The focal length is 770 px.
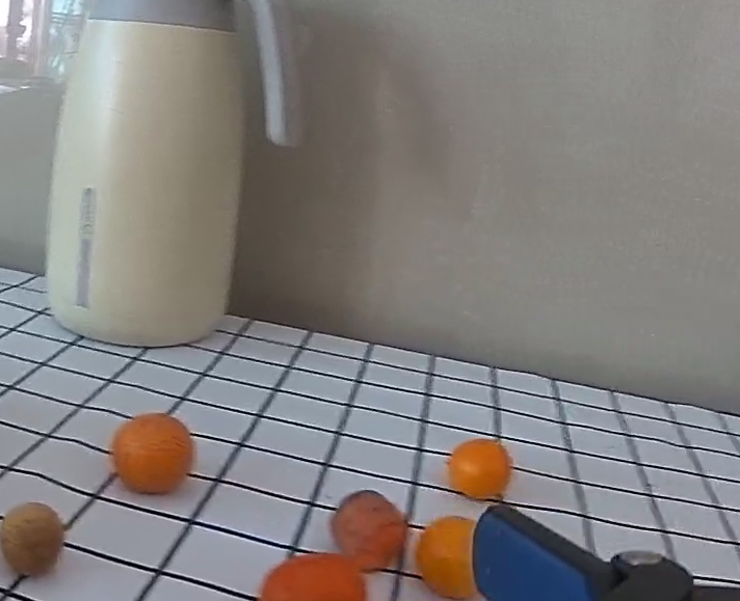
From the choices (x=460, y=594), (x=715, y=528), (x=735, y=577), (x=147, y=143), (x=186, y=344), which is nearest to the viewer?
(x=460, y=594)

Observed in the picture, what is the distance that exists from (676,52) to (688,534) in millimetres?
352

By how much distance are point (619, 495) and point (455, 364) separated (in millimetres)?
185

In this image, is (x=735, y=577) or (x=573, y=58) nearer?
(x=735, y=577)

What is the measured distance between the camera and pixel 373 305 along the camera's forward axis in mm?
618

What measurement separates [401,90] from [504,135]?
8.4 cm

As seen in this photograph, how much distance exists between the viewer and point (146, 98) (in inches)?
18.18

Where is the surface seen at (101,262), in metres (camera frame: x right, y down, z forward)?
(-0.172, -0.026, 0.480)

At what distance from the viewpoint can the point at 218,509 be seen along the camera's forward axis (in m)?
0.344

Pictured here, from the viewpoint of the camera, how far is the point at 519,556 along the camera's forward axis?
0.394ft

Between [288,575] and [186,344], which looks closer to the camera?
[288,575]

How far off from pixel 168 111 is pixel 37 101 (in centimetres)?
22.1

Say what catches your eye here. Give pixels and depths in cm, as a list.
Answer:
- small orange (445,555): 30.4 cm
- cream jug (147,143): 46.8 cm
- small brown fruit (32,538): 26.2 cm
- checked tabletop (661,455): 48.5 cm

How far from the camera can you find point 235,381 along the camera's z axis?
486 mm

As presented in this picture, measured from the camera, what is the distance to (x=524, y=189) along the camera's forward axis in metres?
0.584

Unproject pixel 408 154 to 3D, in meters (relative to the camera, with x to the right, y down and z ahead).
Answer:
(0.031, -0.111, 0.588)

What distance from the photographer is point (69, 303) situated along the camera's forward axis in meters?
0.496

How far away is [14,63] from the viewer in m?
0.606
